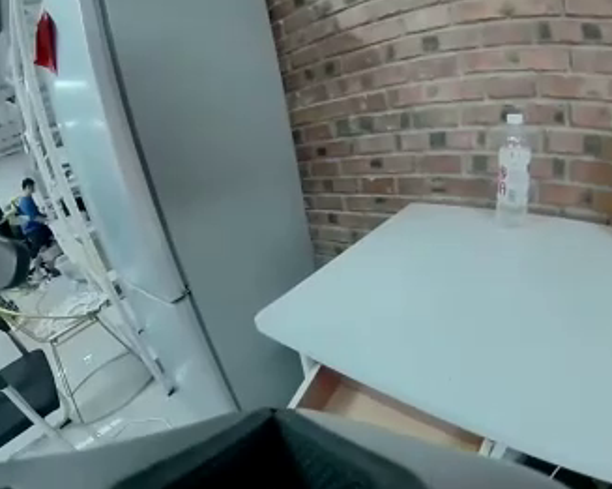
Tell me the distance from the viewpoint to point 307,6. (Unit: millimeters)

716 millimetres

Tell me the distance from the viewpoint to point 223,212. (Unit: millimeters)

694 millimetres

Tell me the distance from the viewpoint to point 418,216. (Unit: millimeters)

687 millimetres

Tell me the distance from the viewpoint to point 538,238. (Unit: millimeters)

490 millimetres

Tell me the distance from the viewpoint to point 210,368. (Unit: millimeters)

710 millimetres

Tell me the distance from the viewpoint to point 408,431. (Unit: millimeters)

409 millimetres

